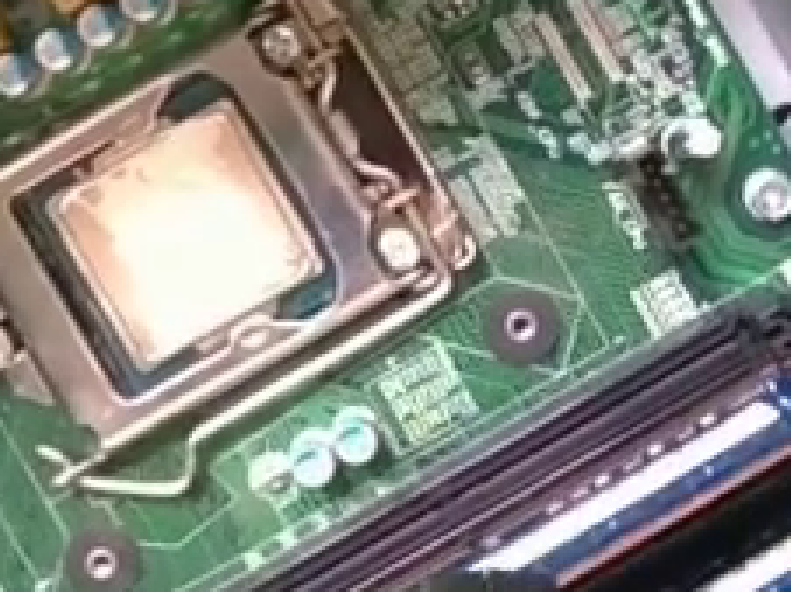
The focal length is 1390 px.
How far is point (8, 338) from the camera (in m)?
0.21
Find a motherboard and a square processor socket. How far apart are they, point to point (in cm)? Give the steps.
Motherboard: at (71, 99), depth ≈ 21.0 cm
Square processor socket: at (250, 218), depth ≈ 20.8 cm
Gap across the image ≈ 3.3 cm
Depth gap = 21.0 − 20.8 = 0.2 cm
Straight-line distance = √(gap across the image² + depth gap²) = √(3.3² + 0.2²) = 3.3 cm
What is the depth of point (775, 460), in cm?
19.2
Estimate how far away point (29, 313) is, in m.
0.21
